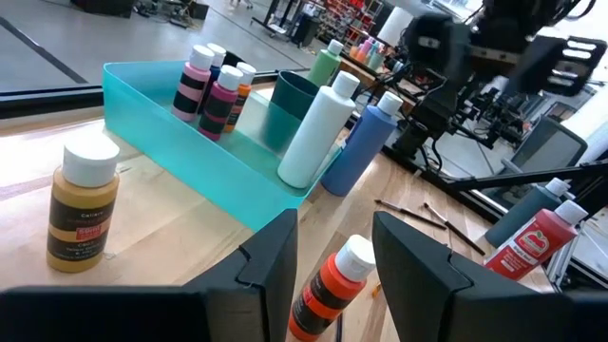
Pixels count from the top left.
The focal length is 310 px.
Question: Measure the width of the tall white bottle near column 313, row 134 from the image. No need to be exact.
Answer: around 5 cm

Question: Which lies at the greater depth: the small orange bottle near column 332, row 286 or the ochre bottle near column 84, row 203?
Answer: the small orange bottle

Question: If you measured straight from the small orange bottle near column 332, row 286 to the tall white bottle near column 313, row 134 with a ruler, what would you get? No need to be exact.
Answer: around 21 cm

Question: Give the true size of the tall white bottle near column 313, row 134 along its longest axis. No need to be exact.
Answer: around 17 cm

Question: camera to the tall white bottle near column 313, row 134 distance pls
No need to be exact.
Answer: around 39 cm

